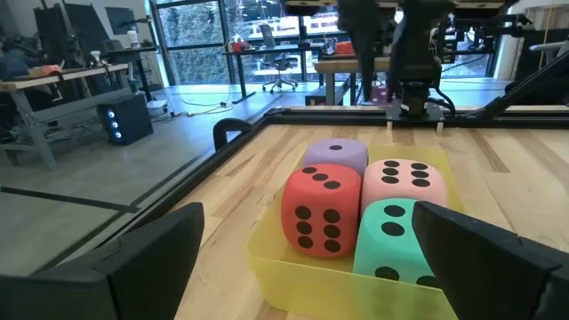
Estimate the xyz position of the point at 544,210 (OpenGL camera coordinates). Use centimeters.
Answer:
(32.1, -5.9, -35.5)

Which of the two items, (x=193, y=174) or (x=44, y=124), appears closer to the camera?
(x=193, y=174)

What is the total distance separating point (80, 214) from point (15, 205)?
69.5 centimetres

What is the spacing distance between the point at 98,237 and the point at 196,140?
1.71m

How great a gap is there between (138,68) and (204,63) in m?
1.12

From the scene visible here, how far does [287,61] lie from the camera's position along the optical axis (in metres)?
4.61

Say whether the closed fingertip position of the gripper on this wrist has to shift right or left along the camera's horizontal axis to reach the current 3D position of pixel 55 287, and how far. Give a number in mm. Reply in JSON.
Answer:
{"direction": "left", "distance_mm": 47}

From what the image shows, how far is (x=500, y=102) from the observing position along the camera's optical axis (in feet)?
1.97

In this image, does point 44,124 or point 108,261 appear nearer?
point 108,261

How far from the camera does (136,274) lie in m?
0.07

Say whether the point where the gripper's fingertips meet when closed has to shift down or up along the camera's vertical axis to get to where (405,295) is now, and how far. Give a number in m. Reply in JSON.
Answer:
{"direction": "down", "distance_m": 0.072}

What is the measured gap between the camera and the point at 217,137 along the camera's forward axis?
0.70 metres

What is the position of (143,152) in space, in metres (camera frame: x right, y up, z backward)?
(-1.552, 0.115, -3.119)

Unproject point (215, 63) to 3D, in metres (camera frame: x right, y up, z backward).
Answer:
(-1.255, 1.761, -5.092)

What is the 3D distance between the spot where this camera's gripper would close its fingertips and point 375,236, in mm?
128

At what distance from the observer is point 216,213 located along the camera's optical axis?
0.41 metres

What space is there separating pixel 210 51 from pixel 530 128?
515.0cm

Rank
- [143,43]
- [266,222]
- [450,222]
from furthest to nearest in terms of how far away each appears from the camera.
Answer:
[143,43], [266,222], [450,222]

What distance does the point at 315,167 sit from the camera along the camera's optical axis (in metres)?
0.33

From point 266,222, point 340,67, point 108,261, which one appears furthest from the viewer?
point 340,67

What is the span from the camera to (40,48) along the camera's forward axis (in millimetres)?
3287

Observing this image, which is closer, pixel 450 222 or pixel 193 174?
pixel 450 222

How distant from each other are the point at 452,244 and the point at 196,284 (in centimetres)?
27.4

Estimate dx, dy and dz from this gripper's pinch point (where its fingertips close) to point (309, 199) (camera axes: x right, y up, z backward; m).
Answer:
(0.013, -0.017, -0.175)

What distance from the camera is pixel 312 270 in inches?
8.56

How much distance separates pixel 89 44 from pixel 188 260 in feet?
14.16

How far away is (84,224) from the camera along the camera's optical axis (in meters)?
1.95
